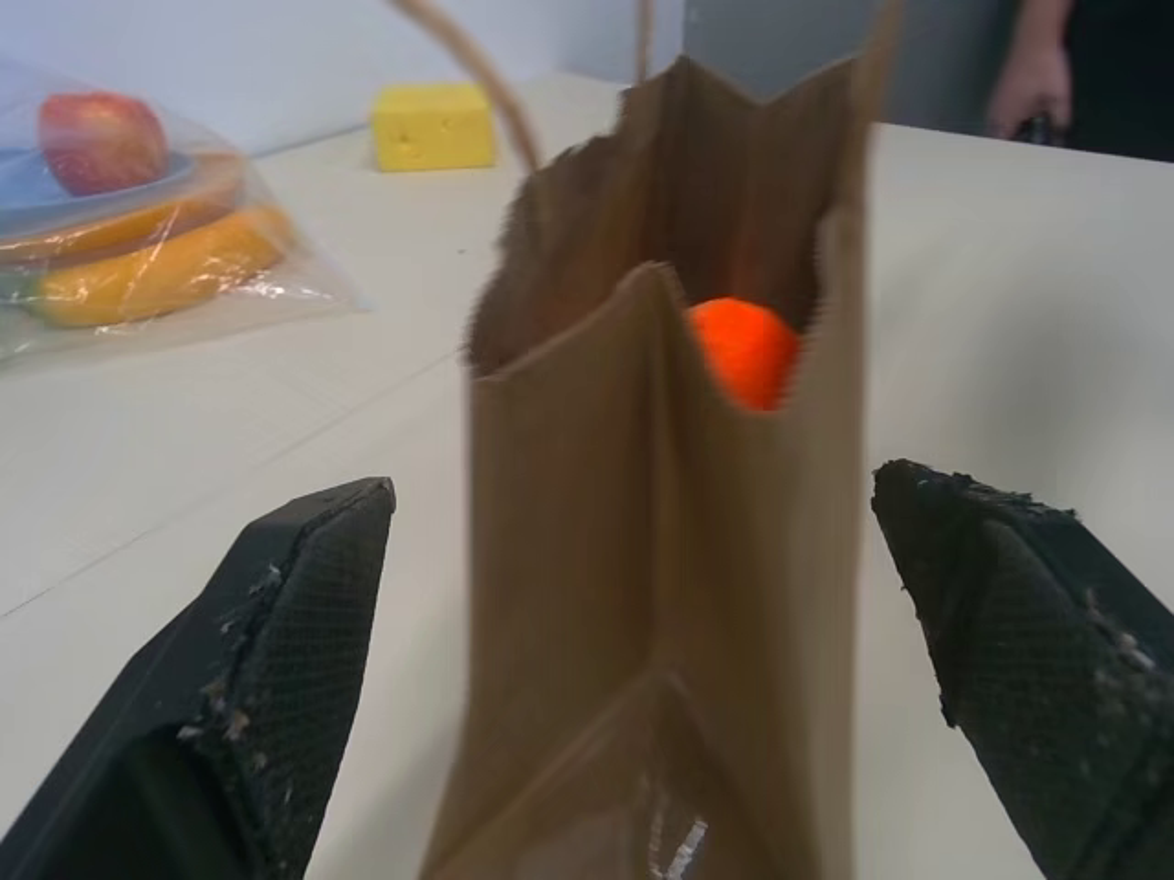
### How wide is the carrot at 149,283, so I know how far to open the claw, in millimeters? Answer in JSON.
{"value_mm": 37}

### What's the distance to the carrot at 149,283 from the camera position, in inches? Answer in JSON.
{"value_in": 16.1}

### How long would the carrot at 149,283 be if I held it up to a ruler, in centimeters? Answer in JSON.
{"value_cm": 14.6}

